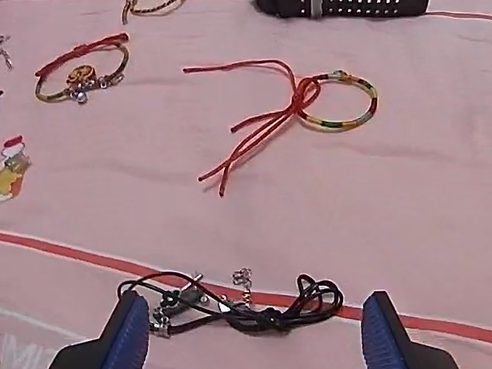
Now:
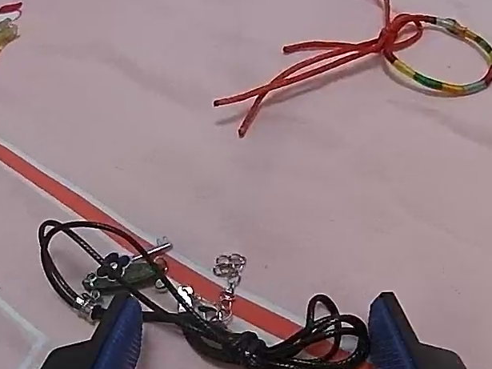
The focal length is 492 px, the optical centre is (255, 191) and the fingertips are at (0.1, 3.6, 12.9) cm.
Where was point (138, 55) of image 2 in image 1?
[132, 159]
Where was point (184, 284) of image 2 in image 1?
[221, 295]
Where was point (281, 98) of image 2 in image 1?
[240, 164]
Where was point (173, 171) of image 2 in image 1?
[187, 230]
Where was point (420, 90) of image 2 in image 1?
[329, 132]
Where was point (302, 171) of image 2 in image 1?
[269, 207]
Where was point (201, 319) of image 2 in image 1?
[239, 311]
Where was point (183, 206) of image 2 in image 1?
[204, 250]
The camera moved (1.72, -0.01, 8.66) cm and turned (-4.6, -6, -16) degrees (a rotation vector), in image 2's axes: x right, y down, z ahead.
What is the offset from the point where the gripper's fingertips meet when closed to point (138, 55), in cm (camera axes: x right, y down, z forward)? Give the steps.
Match in image 1: (132, 159)
Lens distortion: small
Corrected for the turn = (132, 159) rotated by (4.6, 6, 16) degrees = (203, 95)
Parallax in x = 203 - 138 = 65 px
Pixels from centre = 203 - 255 = -52 px
Depth = (focal length · move right - pixels from centre · move ahead) / parallax = (492 · 1.72 - (-52) · 8.66) / 65 = (846.24 - (-450.32)) / 65 = 1296.56 / 65 = 19.9 cm
Right of the camera ≈ -5.0 cm
Down from the camera ≈ -5.8 cm
From the fingertips = (right, down, depth) - fingertips = (-5.0, -5.8, 19.9) - (0.1, 3.6, 12.9) = (-5.1, -9.4, 7.0) cm
If I closed now, would that point be between the fingertips? no
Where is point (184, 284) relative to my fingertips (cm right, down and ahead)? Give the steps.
Match in image 1: (221, 295)
Lens distortion: small
Corrected for the turn = (221, 295) rotated by (4.6, 6, 16) degrees = (251, 248)
Parallax in x = 251 - 184 = 67 px
Pixels from centre = 251 - 255 = -4 px
Depth = (focal length · move right - pixels from centre · move ahead) / parallax = (492 · 1.72 - (-4) · 8.66) / 67 = (846.24 - (-34.64)) / 67 = 880.88 / 67 = 13.1 cm
Right of the camera = (x - centre x) · depth / focal length = (184 - 255) · 13.1 / 492 = -1.9 cm
Down from the camera = (y - centre y) · depth / focal length = (284 - 191) · 13.1 / 492 = 2.5 cm
From the fingertips = (right, down, depth) - fingertips = (-1.9, 2.5, 13.1) - (0.1, 3.6, 12.9) = (-2.0, -1.1, 0.2) cm
If I closed now, would that point be between the fingertips? maybe
